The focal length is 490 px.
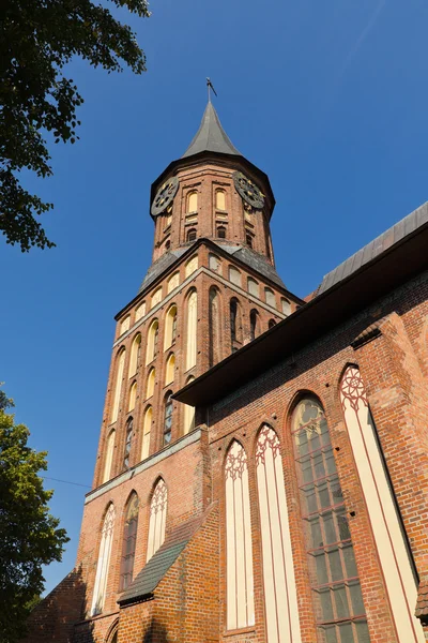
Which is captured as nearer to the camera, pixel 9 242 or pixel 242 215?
pixel 9 242

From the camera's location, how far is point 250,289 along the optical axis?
19.6 metres

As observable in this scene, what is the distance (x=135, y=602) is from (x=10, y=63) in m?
9.75

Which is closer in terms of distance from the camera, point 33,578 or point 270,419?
point 270,419

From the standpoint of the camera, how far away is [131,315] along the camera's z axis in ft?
70.2

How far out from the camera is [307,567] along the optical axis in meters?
9.09

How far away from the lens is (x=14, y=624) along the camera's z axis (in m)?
13.0

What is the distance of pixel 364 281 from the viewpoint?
9.87 metres

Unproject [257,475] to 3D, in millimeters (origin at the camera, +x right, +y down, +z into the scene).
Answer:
(987, 3497, 11188)

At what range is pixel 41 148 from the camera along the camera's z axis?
8.09 meters

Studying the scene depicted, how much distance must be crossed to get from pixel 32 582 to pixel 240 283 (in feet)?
39.8

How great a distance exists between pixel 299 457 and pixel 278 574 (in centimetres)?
229

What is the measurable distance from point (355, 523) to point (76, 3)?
31.7 feet

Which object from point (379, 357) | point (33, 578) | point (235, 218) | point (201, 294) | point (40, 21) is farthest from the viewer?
point (235, 218)

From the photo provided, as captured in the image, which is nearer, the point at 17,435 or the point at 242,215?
the point at 17,435

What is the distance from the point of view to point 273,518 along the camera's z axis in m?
10.2

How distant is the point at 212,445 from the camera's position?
1286 centimetres

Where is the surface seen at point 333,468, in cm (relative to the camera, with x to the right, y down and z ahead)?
(232, 286, 955)

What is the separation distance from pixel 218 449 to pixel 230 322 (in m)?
5.91

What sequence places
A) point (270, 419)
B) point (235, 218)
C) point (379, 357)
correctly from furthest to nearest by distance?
point (235, 218) → point (270, 419) → point (379, 357)

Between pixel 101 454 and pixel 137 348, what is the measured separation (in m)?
4.39

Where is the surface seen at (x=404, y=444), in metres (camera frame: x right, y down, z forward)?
(2.91, 1.86, 7.47)

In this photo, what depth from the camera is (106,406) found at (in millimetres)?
19500
